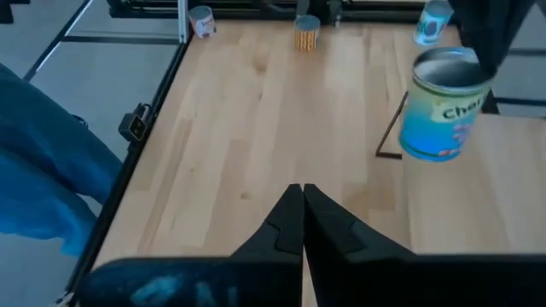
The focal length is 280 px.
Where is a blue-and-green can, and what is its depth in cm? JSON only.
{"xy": [452, 82], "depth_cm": 24.8}
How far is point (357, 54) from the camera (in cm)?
70.0
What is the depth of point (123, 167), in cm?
57.6
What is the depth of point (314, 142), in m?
0.573
